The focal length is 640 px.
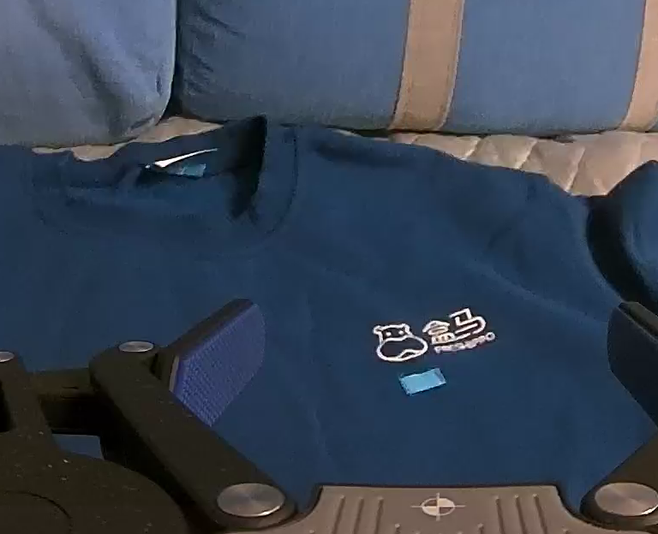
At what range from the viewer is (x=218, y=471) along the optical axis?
0.073 metres

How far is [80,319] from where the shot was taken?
28.3 cm

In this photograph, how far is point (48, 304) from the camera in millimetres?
286

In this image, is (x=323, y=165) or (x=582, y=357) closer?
(x=582, y=357)

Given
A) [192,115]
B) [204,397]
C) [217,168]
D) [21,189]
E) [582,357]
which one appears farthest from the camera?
[192,115]

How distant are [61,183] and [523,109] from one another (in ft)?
1.148

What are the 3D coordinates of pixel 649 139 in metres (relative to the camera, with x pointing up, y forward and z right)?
(0.108, 0.500, 0.282)

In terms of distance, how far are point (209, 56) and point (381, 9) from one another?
0.127 meters

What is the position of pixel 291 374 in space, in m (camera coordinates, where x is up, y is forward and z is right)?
(-0.048, 0.281, -0.017)

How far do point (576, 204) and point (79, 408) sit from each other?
1.206ft

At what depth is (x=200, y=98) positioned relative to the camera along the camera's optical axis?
17.57 inches

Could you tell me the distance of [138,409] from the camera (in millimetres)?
86

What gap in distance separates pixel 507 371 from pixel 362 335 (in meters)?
0.071

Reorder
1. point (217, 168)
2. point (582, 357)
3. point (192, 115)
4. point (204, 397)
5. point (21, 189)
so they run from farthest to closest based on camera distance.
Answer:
1. point (192, 115)
2. point (217, 168)
3. point (21, 189)
4. point (582, 357)
5. point (204, 397)

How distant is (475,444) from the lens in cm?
25.7

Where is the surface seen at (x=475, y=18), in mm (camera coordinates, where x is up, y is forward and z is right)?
(183, 433, 106)

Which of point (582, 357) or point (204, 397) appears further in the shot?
point (582, 357)

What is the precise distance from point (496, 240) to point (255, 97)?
201 millimetres

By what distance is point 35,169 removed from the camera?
14.03 inches

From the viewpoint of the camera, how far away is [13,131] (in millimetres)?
404

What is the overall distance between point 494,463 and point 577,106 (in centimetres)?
34.8

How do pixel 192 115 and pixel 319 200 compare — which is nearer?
pixel 319 200

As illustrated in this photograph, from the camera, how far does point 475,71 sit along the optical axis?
0.454 meters
